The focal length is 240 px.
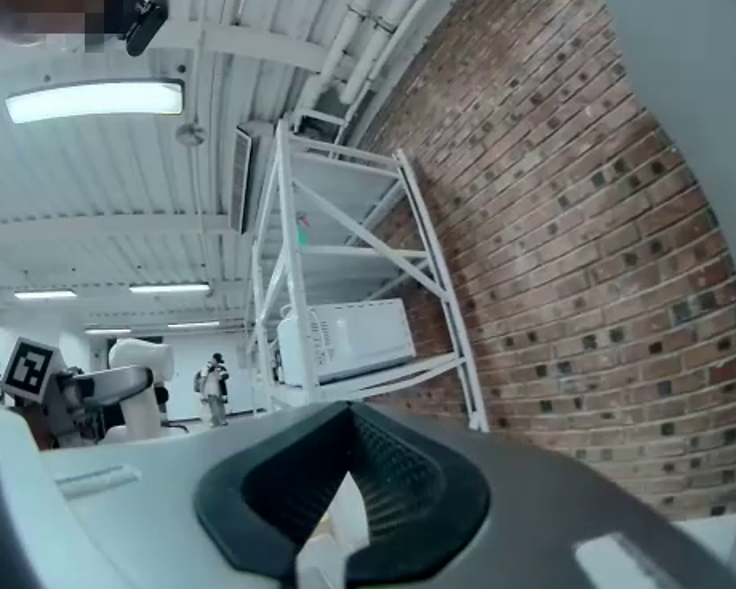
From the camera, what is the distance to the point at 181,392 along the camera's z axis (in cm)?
421.2

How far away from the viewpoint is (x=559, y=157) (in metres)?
0.562

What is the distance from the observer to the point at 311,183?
963mm

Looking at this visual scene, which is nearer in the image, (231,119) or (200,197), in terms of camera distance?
(231,119)

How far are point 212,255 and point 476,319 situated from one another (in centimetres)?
340.6

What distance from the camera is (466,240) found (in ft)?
2.977

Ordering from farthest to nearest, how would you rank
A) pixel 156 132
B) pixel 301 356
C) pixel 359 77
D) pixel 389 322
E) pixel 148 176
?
pixel 148 176 > pixel 156 132 > pixel 359 77 > pixel 389 322 > pixel 301 356

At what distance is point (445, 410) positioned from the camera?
3.425ft

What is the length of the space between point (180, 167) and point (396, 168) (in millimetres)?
1890

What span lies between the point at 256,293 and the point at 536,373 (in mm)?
1500

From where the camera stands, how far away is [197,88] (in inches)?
40.96

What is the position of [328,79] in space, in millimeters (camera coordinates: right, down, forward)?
(-191, -1128, 986)

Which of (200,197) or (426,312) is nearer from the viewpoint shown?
(426,312)

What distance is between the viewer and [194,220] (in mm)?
2134

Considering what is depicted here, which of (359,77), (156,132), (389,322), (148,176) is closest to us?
(389,322)

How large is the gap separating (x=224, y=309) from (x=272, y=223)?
440.7 cm

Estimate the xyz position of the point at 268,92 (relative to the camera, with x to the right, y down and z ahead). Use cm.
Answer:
(-67.1, -139.2, 126.1)

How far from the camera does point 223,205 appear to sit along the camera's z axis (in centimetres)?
220.2

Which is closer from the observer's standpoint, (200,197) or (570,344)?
(570,344)

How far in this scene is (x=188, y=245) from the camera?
101.63 inches

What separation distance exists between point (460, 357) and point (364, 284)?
552mm

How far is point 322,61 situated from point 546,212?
1.427 metres

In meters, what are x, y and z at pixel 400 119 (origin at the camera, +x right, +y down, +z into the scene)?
(0.193, -0.969, 1.147)
